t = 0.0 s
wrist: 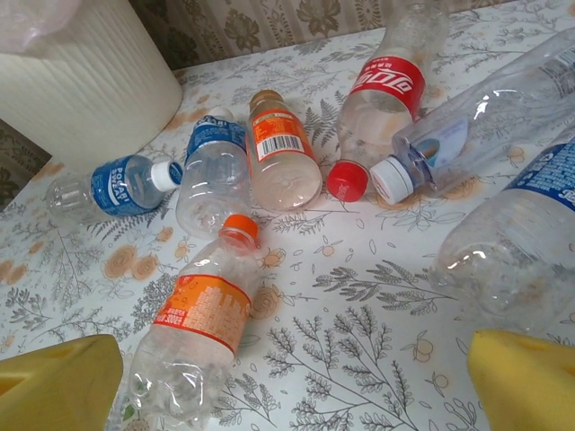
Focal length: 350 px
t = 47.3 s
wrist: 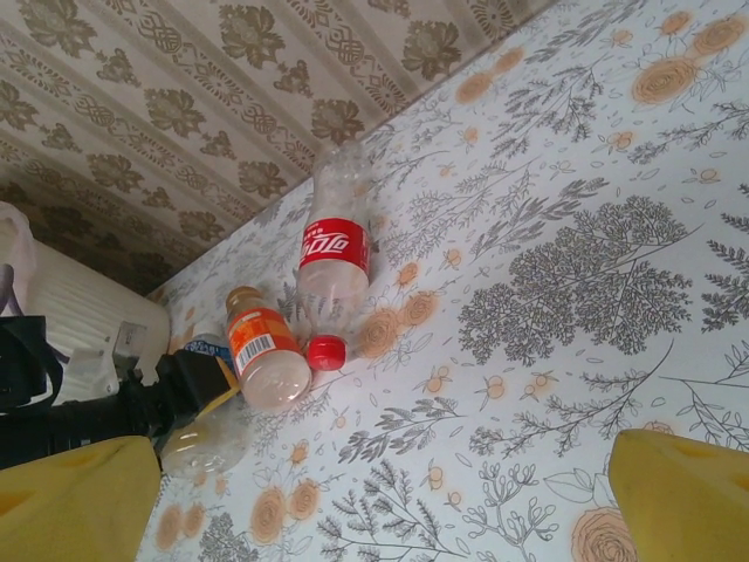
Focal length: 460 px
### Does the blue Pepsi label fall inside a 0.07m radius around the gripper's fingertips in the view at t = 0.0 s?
Nope.

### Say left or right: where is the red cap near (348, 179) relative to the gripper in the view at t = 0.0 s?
right

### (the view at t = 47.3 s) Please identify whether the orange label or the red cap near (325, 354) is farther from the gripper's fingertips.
orange label

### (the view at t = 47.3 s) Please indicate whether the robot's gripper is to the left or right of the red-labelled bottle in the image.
right

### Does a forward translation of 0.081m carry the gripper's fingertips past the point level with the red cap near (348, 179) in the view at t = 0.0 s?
Nope.

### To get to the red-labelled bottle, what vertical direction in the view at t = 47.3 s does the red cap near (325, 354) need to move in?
up

